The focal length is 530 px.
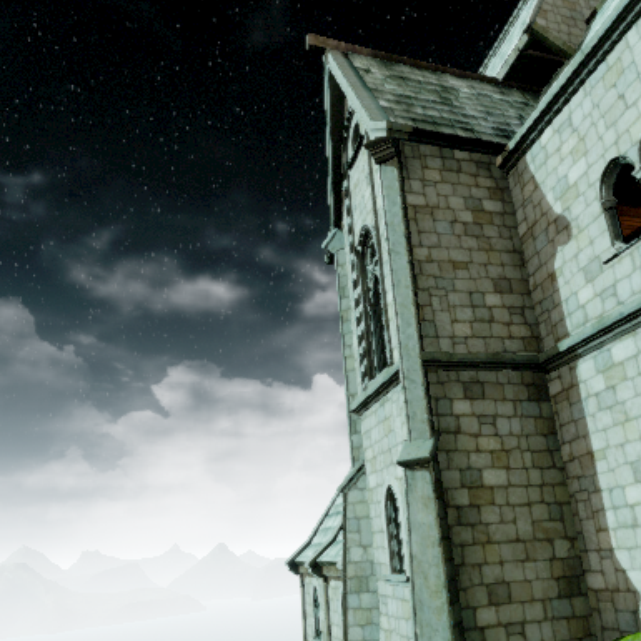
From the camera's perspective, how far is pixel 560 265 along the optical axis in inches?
436

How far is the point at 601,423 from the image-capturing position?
9.47 m

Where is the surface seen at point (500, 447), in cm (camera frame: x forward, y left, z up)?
(1022, -365, -258)

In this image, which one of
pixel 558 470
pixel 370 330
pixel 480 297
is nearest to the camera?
pixel 558 470

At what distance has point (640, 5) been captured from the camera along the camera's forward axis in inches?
374

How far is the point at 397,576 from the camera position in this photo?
10524mm

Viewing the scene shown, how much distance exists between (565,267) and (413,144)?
15.3 feet

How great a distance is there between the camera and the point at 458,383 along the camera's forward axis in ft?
34.8

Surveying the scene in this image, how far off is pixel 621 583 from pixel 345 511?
6535 millimetres

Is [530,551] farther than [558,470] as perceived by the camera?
No

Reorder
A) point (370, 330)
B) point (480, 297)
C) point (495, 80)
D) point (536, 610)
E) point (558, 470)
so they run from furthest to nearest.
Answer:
point (495, 80), point (370, 330), point (480, 297), point (558, 470), point (536, 610)

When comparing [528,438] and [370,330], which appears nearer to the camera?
[528,438]

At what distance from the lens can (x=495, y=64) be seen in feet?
64.3

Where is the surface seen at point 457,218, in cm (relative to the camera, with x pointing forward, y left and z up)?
(1236, -319, 225)

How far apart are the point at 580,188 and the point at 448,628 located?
28.5 feet

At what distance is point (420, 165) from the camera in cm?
1277

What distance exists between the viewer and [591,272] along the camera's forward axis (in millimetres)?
10130

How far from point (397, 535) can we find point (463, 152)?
9.26 m

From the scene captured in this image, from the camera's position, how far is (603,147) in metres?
10.2

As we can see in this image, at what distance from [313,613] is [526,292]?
45.6ft

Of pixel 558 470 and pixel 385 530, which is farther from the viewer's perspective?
pixel 385 530

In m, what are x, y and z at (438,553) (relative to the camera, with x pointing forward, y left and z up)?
(8.62, -2.06, -4.04)

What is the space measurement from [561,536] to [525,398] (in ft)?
9.39
